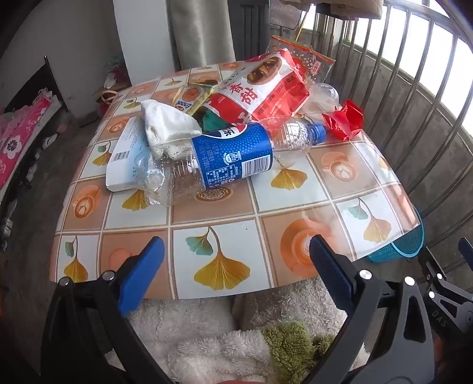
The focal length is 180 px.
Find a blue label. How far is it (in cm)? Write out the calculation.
Position in the image: (232, 154)
Edges: (198, 163), (270, 143)
Span in pixels = sqrt((270 - 198)**2 + (163 - 143)**2) = 75 px
Real span ~ 7.7 cm
Distance from the camera = focal length * real span / span in pixels = 180 * 7.7 / 75 = 18.5 cm
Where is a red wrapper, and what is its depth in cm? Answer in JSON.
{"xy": [345, 123], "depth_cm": 26.3}
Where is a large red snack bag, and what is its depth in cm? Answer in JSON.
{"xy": [268, 87], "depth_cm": 23.6}
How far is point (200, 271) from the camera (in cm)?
16.1
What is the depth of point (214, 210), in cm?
20.2
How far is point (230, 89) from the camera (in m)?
0.241
